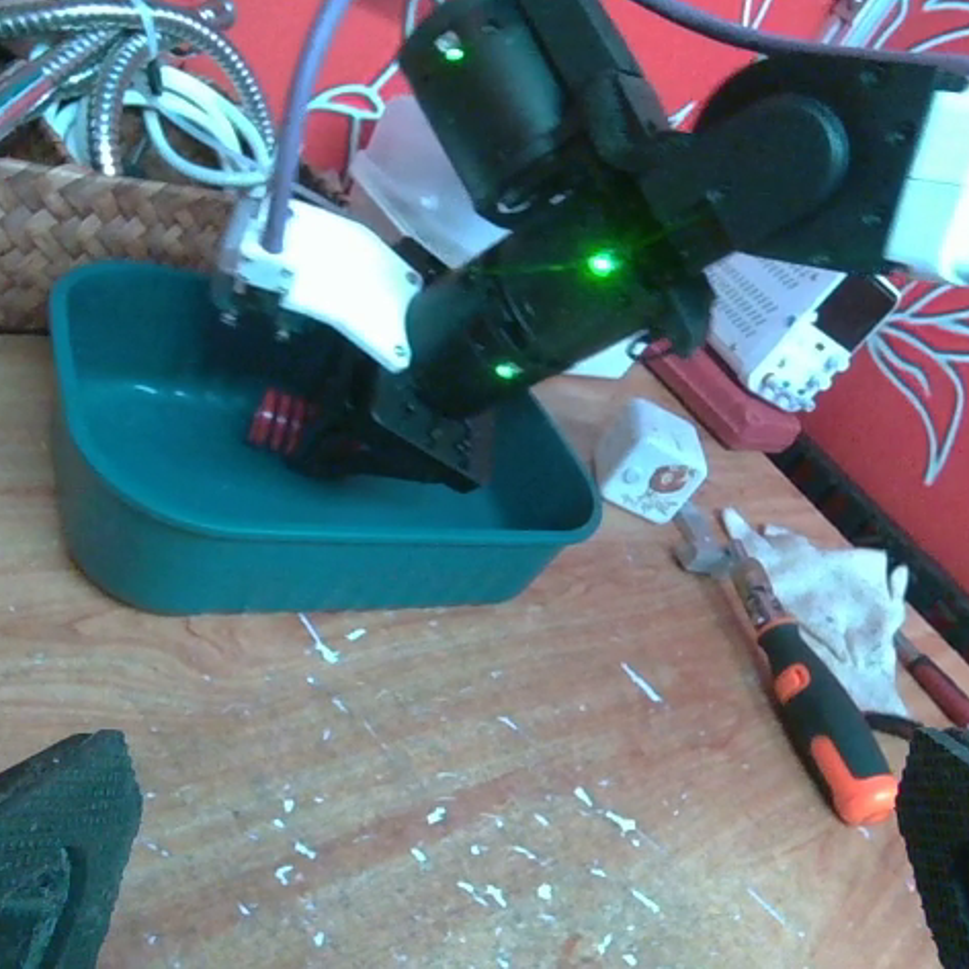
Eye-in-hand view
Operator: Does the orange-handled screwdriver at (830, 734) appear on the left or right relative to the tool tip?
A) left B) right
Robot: B)
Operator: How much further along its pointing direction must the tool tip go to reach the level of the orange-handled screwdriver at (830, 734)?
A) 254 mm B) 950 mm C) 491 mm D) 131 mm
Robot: A)
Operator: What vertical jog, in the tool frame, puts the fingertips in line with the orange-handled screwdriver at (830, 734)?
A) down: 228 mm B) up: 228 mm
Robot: A)
